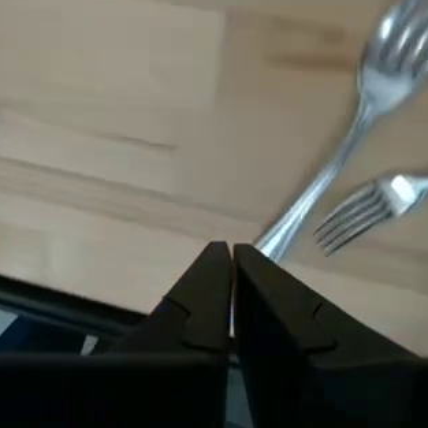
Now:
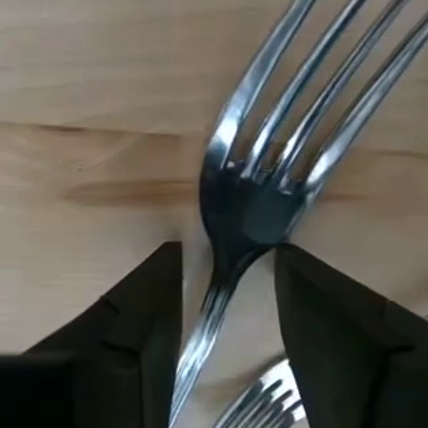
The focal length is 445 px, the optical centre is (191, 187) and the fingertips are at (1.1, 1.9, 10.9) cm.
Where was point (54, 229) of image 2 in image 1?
[267, 81]
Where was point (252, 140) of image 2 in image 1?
[396, 37]
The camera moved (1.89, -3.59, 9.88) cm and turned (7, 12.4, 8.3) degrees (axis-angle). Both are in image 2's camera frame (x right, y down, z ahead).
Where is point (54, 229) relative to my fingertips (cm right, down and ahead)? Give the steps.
Match in image 1: (267, 81)
Lens distortion: small
Without the rotation = (267, 81) rotated by (-7, -12.4, -8.3) degrees = (158, 135)
Disparity in x = 158 - 54 = 104 px
Pixels from centre = 158 - 191 = -33 px
Depth = (focal length × move right - pixels from centre × move ahead) / disparity = (445 × 1.89 - (-33) × 9.88) / 104 = (841.05 - (-326.04)) / 104 = 1167.09 / 104 = 11.2 cm
Right of the camera = (x - centre x) × depth / focal length = (54 - 191) × 11.2 / 445 = -3.4 cm
Down from the camera = (y - centre y) × depth / focal length = (229 - 187) × 11.2 / 445 = 1.1 cm
From the fingertips = (right, down, depth) - fingertips = (-3.4, 1.1, 11.2) - (1.1, 1.9, 10.9) = (-4.5, -0.8, 0.3) cm
Is that point where the fingertips would close? maybe
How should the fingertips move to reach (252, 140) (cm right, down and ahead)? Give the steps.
Match in image 1: (396, 37)
Lens distortion: small
Without the rotation = (396, 37) rotated by (-7, -12.4, -8.3) degrees = (267, 85)
Disparity in y = 85 - 140 = -55 px
Pixels from centre = 85 - 187 = -102 px
Depth = (focal length × move down - pixels from centre × move ahead) / disparity = (445 × (-3.59) - (-102) × 9.88) / (-55) = (-1597.55 - (-1007.76)) / (-55) = -589.79 / (-55) = 10.7 cm
Right of the camera = (x - centre x) × depth / focal length = (252 - 191) × 10.7 / 445 = 1.5 cm
Down from the camera = (y - centre y) × depth / focal length = (140 - 187) × 10.7 / 445 = -1.1 cm
From the fingertips = (right, down, depth) - fingertips = (1.5, -1.1, 10.7) - (1.1, 1.9, 10.9) = (0.4, -3.0, -0.2) cm
Is that point where the fingertips would close? no
